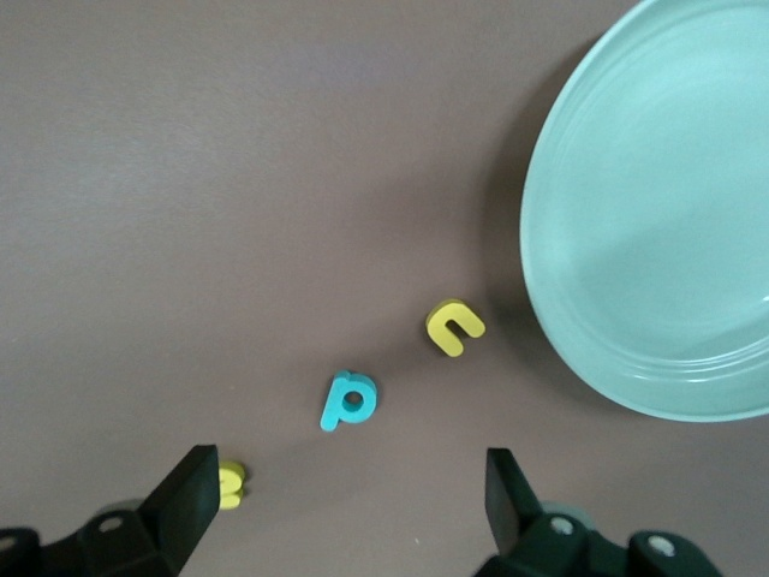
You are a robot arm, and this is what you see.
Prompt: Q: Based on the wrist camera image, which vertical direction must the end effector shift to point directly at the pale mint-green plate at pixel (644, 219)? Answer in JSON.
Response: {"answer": "up"}

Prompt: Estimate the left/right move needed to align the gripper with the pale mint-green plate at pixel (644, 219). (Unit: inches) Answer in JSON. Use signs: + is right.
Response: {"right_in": 5.2}

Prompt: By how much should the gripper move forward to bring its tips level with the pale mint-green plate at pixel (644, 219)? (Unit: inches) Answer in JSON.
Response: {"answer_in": 2.5}

